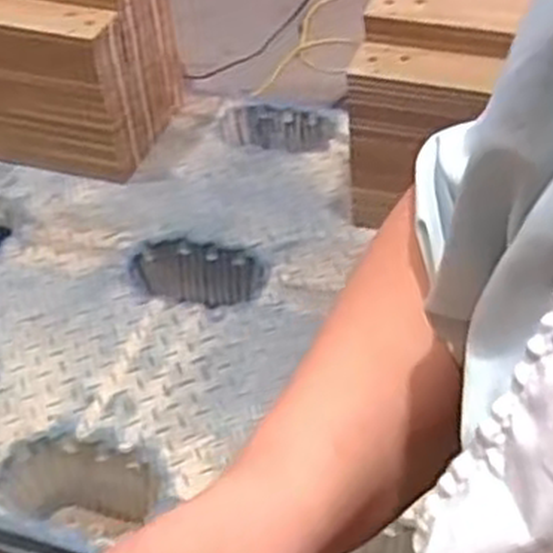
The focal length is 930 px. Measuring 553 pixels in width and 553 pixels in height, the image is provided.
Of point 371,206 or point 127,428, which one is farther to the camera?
point 371,206

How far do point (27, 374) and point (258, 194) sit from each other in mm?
490

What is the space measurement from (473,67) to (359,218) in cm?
32.9

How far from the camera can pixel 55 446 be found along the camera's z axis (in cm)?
135.3

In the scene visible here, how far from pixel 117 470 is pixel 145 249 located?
15.66 inches

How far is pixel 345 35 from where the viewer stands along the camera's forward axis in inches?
86.05

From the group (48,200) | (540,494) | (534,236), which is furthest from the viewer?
(48,200)

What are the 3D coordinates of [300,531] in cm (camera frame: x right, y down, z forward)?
(0.8, 8.7, 32.8)

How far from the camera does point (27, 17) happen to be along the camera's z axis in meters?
1.545

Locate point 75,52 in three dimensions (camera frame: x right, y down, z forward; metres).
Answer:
(-0.329, -0.366, 1.512)

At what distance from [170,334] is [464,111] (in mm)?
563

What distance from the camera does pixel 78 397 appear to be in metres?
1.390

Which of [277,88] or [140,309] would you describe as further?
[277,88]

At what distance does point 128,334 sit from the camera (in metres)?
1.453

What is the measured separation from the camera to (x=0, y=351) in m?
1.462

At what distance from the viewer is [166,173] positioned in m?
1.705

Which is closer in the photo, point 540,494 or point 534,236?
point 540,494

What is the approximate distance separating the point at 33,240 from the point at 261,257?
40.7 cm

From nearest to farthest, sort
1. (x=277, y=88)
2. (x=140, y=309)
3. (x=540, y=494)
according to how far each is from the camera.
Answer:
(x=540, y=494)
(x=140, y=309)
(x=277, y=88)

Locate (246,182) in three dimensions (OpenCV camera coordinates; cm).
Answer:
(-5.3, -16.7, 164.6)

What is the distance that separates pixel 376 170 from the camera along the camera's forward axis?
147.0 centimetres

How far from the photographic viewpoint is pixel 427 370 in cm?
36.9

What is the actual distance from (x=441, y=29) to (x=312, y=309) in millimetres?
466
